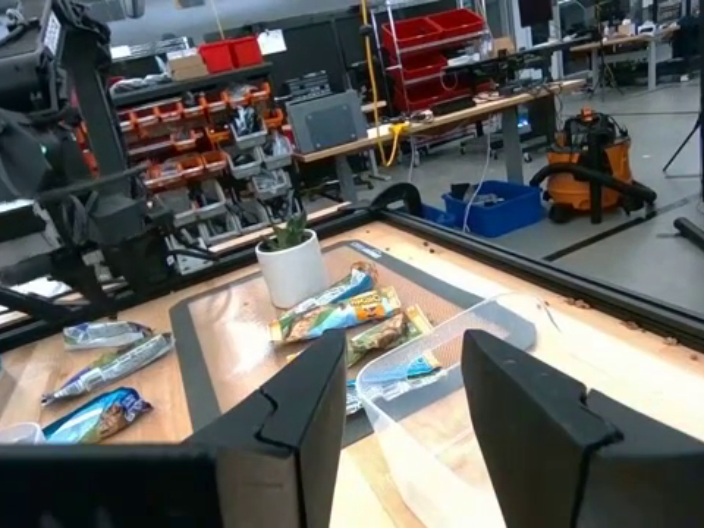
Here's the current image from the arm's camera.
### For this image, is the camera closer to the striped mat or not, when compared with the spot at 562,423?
no striped mat in view

### Pick the farther one: the spot at 277,338 or the spot at 216,228.
the spot at 216,228

### Distance of the green plant from the lens?
about 54.7 centimetres

### What's the distance between the spot at 207,285 and the spot at 431,316?
about 37.1 centimetres

